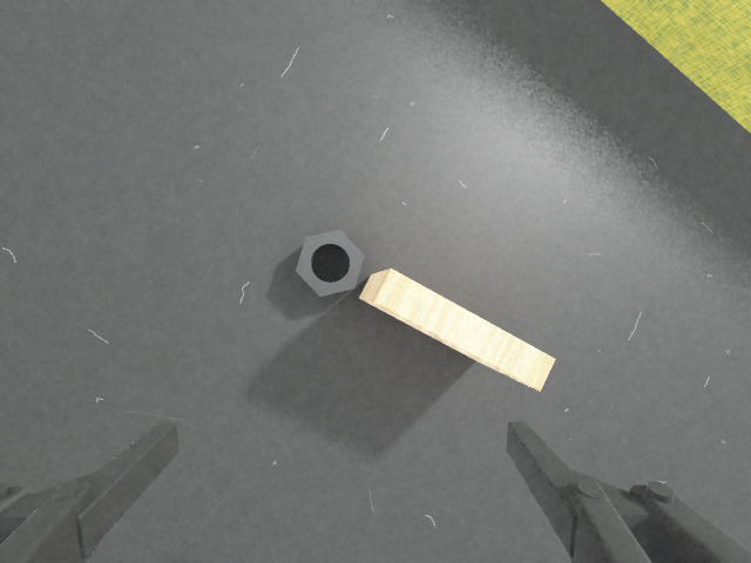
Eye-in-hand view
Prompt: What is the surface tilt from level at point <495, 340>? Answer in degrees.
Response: 0

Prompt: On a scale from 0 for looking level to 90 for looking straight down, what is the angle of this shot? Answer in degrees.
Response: 82

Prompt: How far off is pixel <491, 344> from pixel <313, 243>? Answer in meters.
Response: 0.119

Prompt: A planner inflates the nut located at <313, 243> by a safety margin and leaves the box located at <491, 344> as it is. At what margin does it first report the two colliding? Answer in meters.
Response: 0.007

